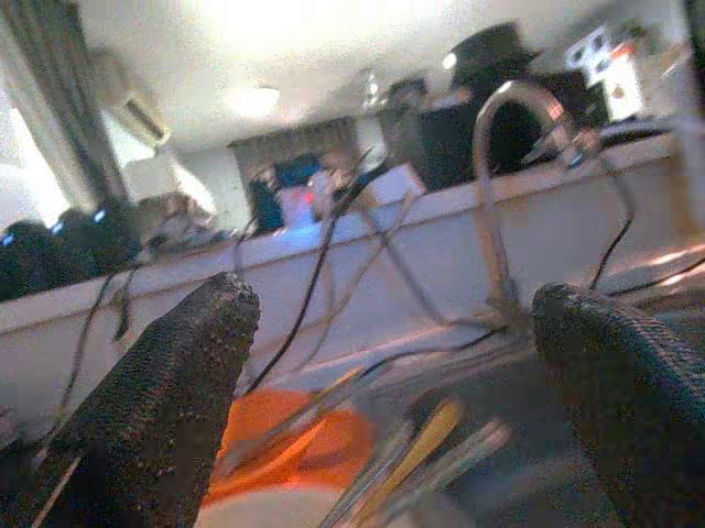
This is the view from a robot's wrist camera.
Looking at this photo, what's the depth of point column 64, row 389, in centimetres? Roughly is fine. 57 cm from the camera.
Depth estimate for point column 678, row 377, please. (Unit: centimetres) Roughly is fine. Approximately 6 cm.
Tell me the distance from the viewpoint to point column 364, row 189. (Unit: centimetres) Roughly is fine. Its depth is about 61 cm.
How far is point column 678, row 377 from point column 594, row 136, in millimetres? Best guess: 441 mm.
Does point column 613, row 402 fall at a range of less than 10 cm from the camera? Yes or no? Yes.
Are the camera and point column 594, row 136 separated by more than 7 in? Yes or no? Yes.
